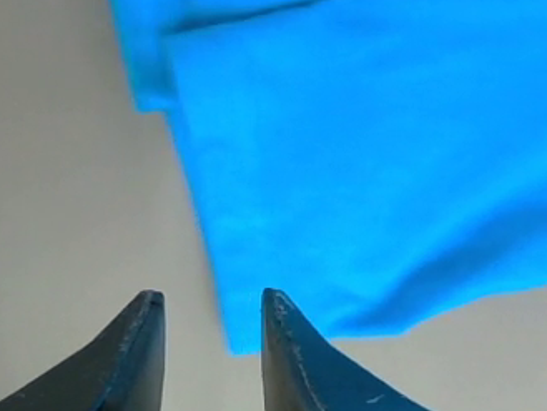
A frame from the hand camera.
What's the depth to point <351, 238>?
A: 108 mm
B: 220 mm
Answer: B
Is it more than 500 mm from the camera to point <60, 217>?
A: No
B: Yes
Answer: A
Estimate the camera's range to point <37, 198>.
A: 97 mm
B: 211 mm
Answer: B
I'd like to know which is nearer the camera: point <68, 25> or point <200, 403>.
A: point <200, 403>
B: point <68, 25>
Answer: B
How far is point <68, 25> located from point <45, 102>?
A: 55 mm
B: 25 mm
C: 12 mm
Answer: B
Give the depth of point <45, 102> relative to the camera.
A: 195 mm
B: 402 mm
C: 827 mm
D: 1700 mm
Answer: A
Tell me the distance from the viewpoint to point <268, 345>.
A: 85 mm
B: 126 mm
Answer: B
